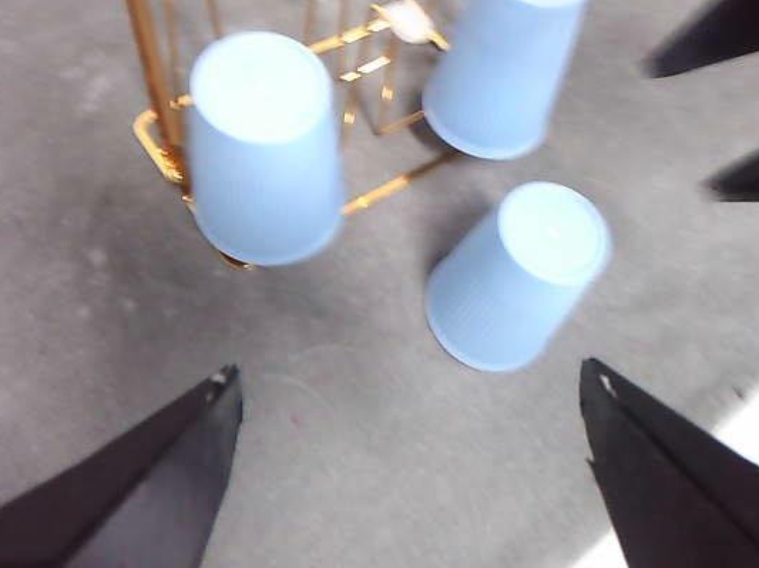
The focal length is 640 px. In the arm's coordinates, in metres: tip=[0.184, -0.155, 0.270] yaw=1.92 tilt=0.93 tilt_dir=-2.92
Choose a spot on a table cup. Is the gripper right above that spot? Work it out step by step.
Table cup: pixel (517, 276)
Spot straight below the gripper: (339, 544)
Offset right in the picture ≈ 0.072 m
Offset up in the picture ≈ 0.102 m
Picture right, in the arm's axes = (cos(yaw), sin(yaw)) = (cos(1.92), sin(1.92)) = (-0.342, 0.940)
Picture up, in the arm's axes = (-sin(yaw), cos(yaw)) = (-0.940, -0.342)
Move = offset right × picture right + offset up × picture up = 0.072 × (-0.342, 0.940) + 0.102 × (-0.940, -0.342) = (-0.121, 0.033) m
New position = tip + move = (0.184, -0.155) + (-0.121, 0.033) = (0.063, -0.122) m
Length of the move = √((-0.121)² + 0.033²) = 0.125 m
Lined up (within 0.02 m)? 0.125 ≥ 0.02, so no
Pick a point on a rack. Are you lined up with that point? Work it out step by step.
Rack: pixel (143, 20)
Spot straight below the gripper: (339, 544)
Offset right in the picture ≈ -0.104 m
Offset up in the picture ≈ 0.186 m
Picture right, in the arm's axes = (cos(yaw), sin(yaw)) = (cos(1.92), sin(1.92)) = (-0.342, 0.940)
Picture up, in the arm's axes = (-sin(yaw), cos(yaw)) = (-0.940, -0.342)
Move = offset right × picture right + offset up × picture up = -0.104 × (-0.342, 0.940) + 0.186 × (-0.940, -0.342) = (-0.139, -0.161) m
New position = tip + move = (0.184, -0.155) + (-0.139, -0.161) = (0.045, -0.316) m
Length of the move = √((-0.139)² + (-0.161)²) = 0.213 m
Lined up (within 0.02 m)? 0.213 ≥ 0.02, so no
